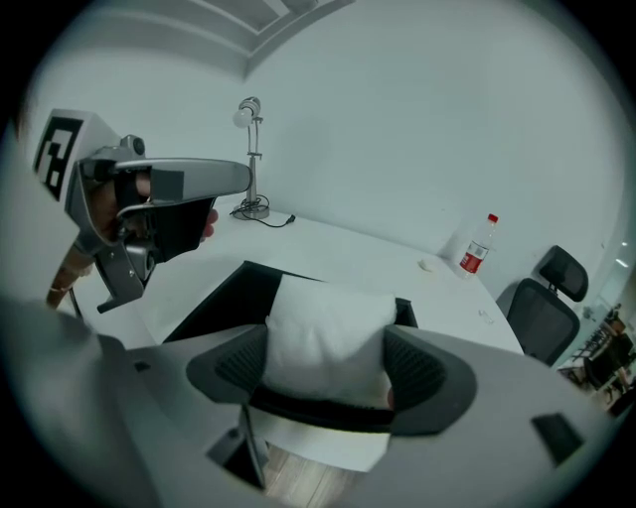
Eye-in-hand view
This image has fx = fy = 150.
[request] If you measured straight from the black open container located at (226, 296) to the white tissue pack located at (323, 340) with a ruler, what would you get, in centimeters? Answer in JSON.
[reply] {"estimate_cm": 12.0}
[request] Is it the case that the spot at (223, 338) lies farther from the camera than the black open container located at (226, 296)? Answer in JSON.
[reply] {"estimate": false}
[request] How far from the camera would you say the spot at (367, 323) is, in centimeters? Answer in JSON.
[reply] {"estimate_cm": 8.0}
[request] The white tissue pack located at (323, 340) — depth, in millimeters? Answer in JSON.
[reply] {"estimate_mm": 78}
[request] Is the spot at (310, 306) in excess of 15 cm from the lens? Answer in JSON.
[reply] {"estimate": false}
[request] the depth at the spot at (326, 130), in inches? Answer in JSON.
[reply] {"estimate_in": 18.9}
